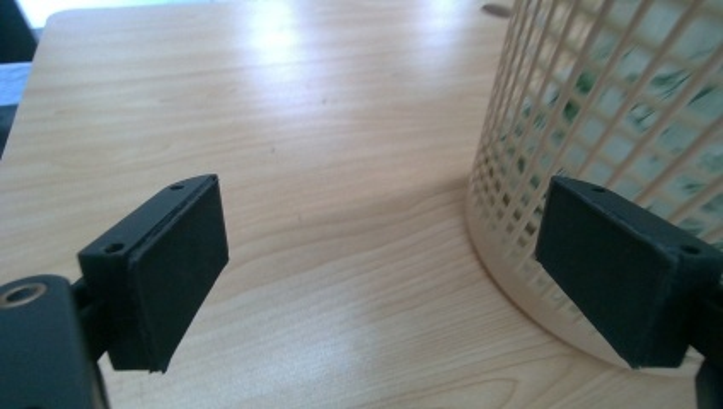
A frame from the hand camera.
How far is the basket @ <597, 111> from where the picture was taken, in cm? Maybe 14.1 cm.
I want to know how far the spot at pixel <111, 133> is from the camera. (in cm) Somewhere near 28.9 cm.
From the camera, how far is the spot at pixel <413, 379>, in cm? About 18.9 cm from the camera.
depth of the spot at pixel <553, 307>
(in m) The camera is 0.198 m from the spot at pixel <553, 307>.
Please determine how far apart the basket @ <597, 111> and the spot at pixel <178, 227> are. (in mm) Around 149 mm.
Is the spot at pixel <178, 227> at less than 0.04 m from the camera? No.
